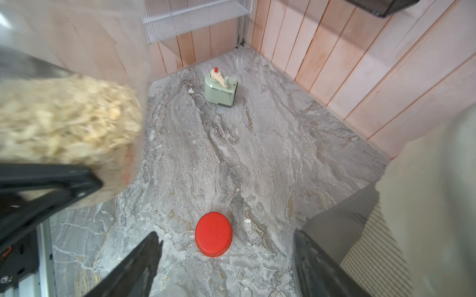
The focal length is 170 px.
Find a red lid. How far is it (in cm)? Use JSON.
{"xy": [214, 234], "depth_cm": 29.7}
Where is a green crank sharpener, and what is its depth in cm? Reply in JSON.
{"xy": [220, 88], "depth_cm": 43.7}
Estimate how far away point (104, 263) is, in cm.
29.7
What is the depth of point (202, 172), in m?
0.39
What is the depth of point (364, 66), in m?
0.41
